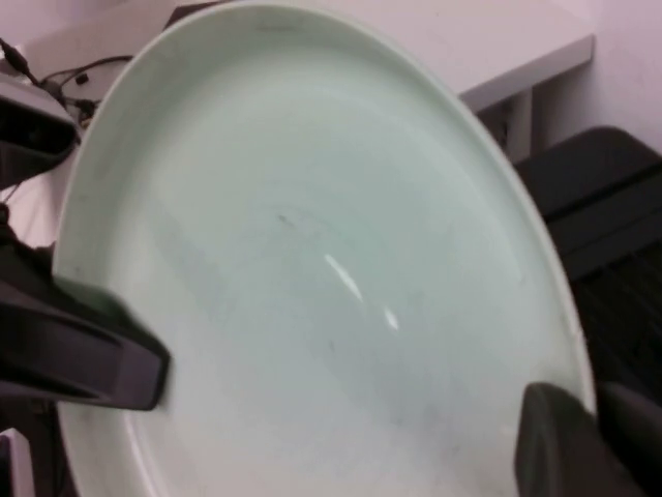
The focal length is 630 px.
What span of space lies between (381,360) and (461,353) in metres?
0.02

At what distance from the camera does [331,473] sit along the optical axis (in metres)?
0.17

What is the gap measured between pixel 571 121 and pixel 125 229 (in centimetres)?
76.1

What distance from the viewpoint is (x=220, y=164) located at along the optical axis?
0.612ft

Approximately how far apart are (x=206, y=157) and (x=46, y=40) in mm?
1118

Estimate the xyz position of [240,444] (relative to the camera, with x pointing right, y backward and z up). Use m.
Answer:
(-0.026, -0.187, -0.054)

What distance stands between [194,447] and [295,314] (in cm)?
6.0

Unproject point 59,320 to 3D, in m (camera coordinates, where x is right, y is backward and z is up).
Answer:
(-0.087, -0.203, -0.019)

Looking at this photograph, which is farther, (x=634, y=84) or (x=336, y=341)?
(x=634, y=84)

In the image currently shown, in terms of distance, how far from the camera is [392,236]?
0.499ft

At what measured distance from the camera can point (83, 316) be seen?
0.20m

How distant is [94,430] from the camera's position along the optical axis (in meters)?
0.21

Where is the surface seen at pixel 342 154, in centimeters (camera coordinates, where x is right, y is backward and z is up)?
(0.4, -15.8, 2.7)

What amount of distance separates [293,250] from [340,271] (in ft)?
0.06

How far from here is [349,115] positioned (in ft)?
0.51

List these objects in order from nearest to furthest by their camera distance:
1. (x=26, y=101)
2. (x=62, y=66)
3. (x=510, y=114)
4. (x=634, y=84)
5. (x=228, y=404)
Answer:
(x=228, y=404) → (x=26, y=101) → (x=634, y=84) → (x=510, y=114) → (x=62, y=66)

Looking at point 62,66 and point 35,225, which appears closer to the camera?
point 35,225

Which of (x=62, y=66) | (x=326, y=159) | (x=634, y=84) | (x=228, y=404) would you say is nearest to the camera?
(x=326, y=159)

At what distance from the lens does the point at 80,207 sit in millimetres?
215

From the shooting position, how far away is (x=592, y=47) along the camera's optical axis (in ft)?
2.49

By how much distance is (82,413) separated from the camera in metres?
0.21

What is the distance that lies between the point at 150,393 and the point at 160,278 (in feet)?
0.12
